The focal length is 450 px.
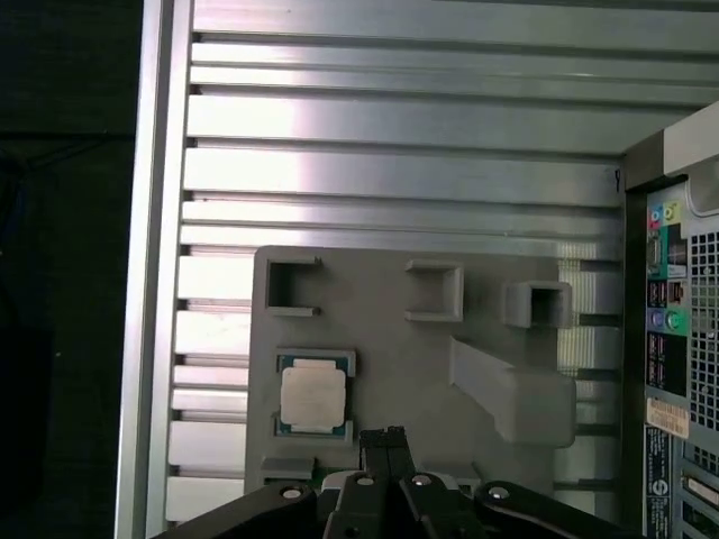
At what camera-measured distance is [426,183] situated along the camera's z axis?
32.7 centimetres

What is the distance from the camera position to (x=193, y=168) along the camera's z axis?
1.075ft

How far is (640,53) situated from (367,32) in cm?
20.6

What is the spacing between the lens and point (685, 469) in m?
0.28

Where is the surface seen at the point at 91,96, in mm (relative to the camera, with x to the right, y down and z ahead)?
(-703, -472, 1167)

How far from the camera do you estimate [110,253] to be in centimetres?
116.8

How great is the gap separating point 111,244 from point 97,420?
1.518 ft

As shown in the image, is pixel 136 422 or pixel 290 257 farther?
pixel 136 422

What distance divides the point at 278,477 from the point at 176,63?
30.4cm

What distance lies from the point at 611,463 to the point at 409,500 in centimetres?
29.0

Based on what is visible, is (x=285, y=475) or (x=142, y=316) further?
(x=142, y=316)

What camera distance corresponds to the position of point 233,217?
1.073 feet

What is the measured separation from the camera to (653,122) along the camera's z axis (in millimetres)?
329

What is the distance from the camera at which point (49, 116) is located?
116.8cm

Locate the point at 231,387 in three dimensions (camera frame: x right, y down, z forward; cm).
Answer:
(-9.1, 8.2, 32.2)

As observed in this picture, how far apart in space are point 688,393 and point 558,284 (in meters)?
0.10

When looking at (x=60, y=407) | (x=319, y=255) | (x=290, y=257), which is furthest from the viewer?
(x=60, y=407)

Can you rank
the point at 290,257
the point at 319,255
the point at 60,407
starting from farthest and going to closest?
the point at 60,407 → the point at 319,255 → the point at 290,257

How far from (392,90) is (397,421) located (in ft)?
0.79

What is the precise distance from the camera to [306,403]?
299mm

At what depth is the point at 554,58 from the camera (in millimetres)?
331

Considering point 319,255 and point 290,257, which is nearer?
point 290,257

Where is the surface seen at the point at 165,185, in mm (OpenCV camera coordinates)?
(-141, -65, 326)
